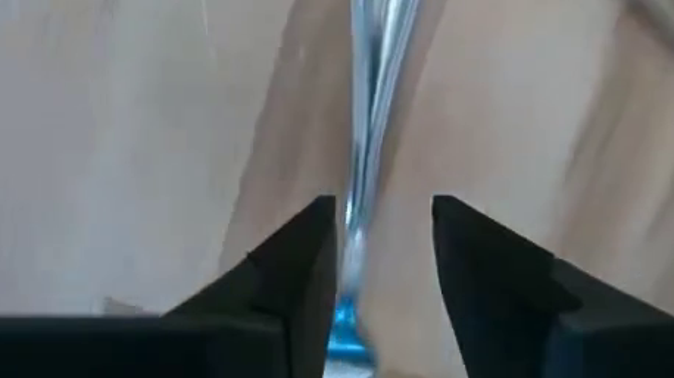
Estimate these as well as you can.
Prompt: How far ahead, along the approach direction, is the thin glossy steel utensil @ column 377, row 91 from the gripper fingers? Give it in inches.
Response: 1.7 in

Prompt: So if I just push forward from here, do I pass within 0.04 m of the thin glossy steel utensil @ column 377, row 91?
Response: Yes

